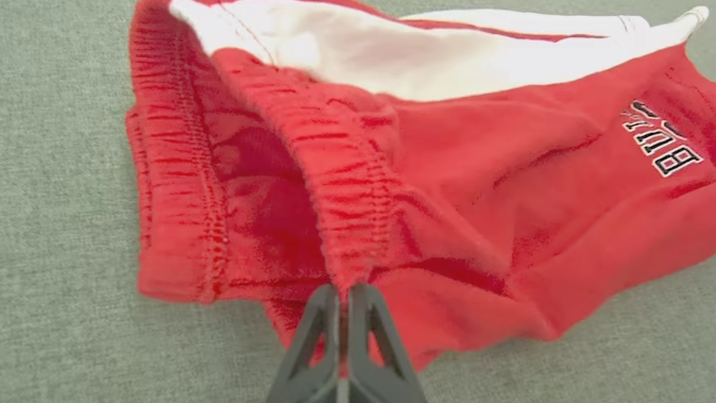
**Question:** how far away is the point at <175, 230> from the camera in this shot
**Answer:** About 13.2 cm from the camera.

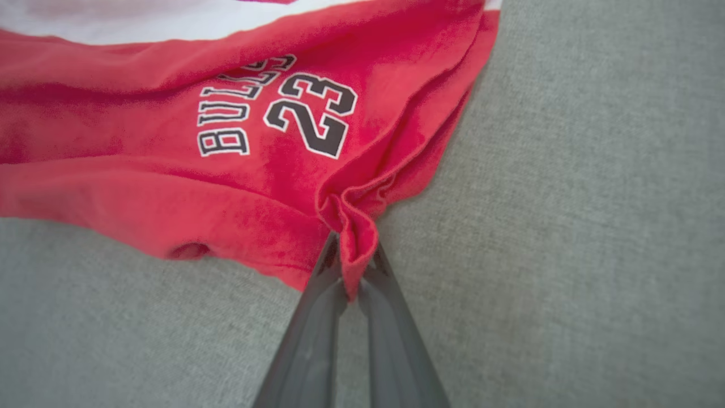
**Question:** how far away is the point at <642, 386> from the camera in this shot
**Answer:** About 7.0 cm from the camera.

